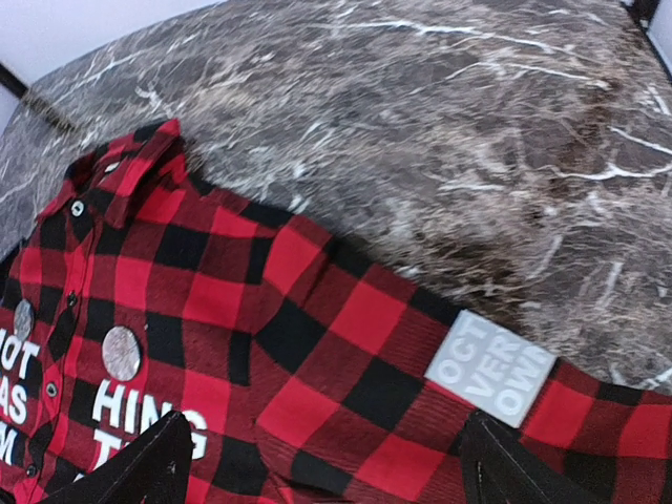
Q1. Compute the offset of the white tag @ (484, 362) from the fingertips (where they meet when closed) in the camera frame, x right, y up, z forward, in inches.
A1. 3.9, -0.6, 4.3

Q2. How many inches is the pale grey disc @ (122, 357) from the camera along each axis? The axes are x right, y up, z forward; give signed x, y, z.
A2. -6.3, -3.2, 9.6

